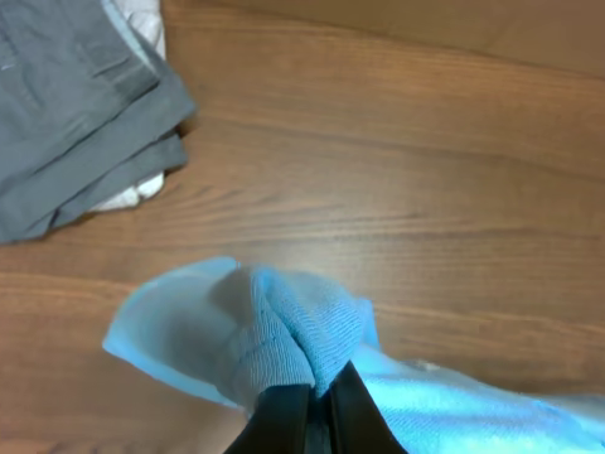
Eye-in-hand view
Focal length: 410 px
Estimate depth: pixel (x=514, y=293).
The camera sees pixel (x=514, y=293) at a depth of 517 mm.
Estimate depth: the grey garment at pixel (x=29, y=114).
The camera sees the grey garment at pixel (x=29, y=114) at a depth of 412 mm.
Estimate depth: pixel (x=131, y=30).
The camera sees pixel (x=131, y=30) at a depth of 462 mm.
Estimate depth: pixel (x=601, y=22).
The camera sees pixel (x=601, y=22) at a depth of 497 mm.
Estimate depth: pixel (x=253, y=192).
The camera sees pixel (x=253, y=192) at a depth of 500 mm.
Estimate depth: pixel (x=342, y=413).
The camera sees pixel (x=342, y=413) at a depth of 65 mm.
